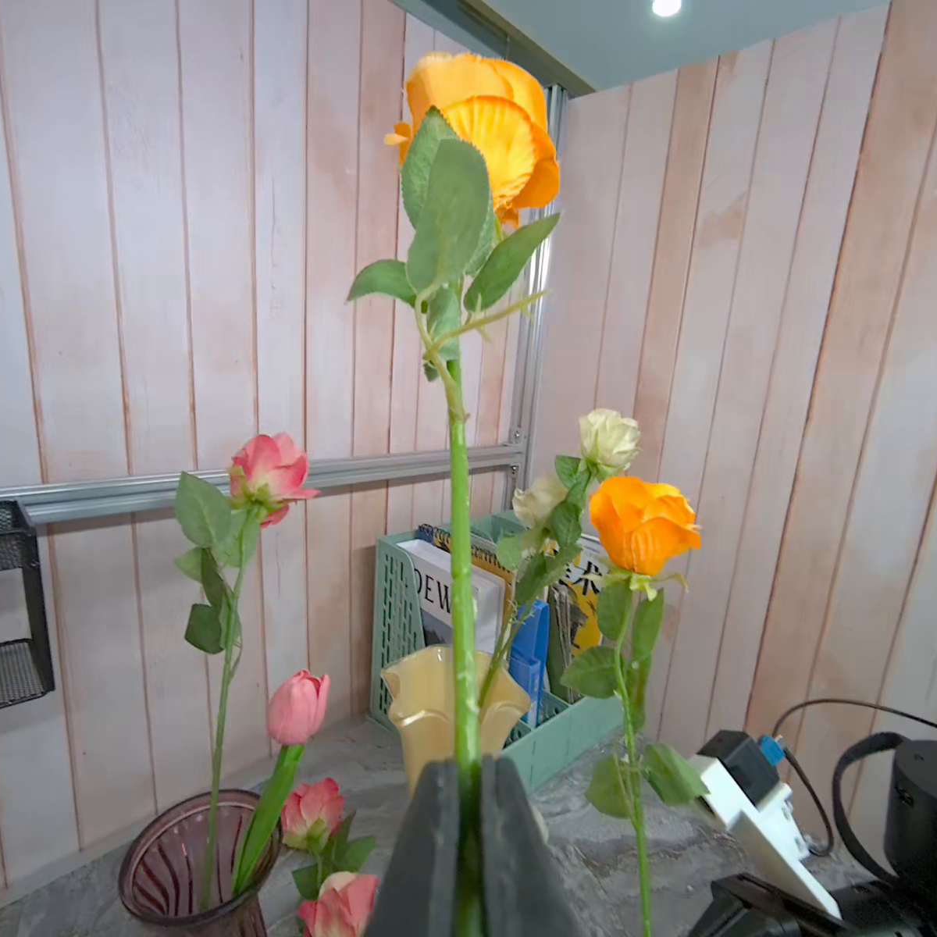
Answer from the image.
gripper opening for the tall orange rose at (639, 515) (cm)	6
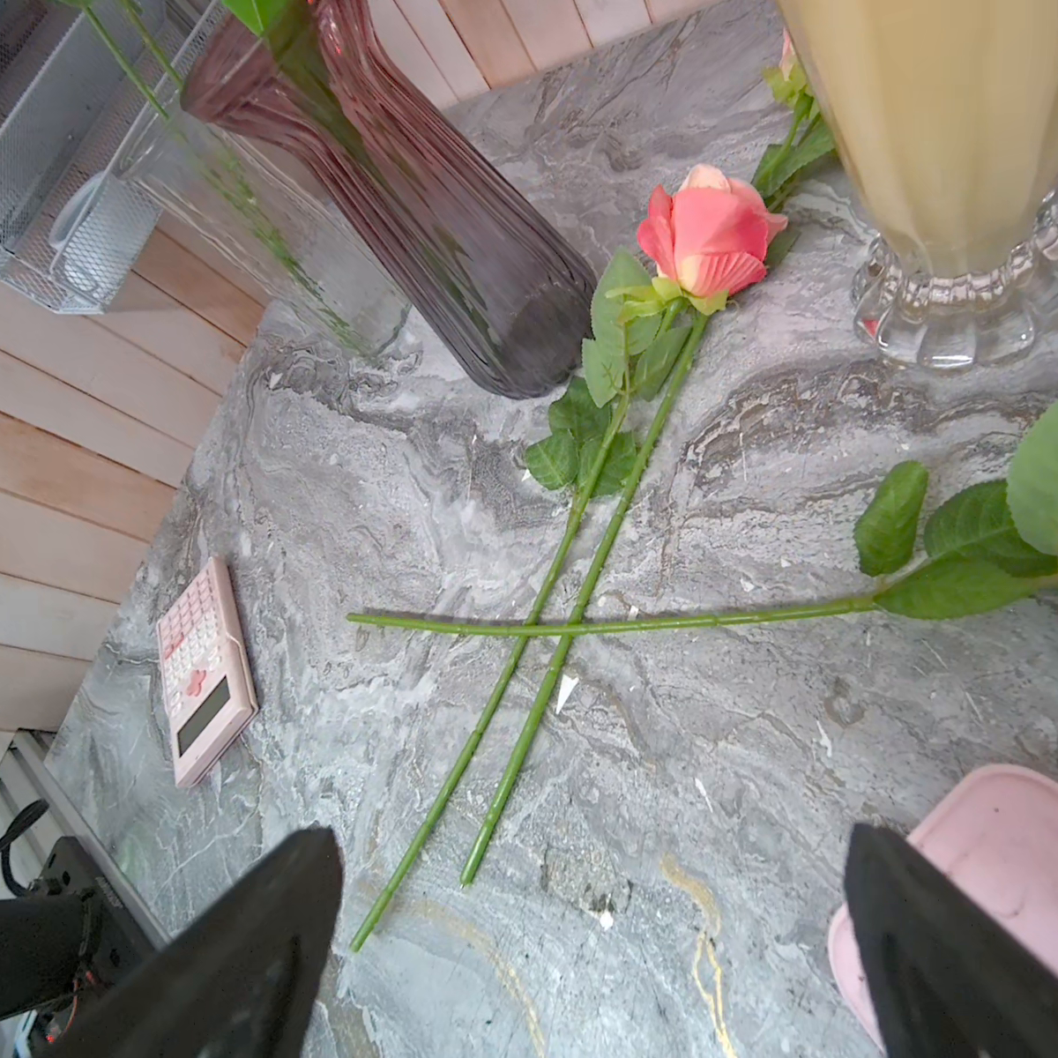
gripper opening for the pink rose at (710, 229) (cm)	6
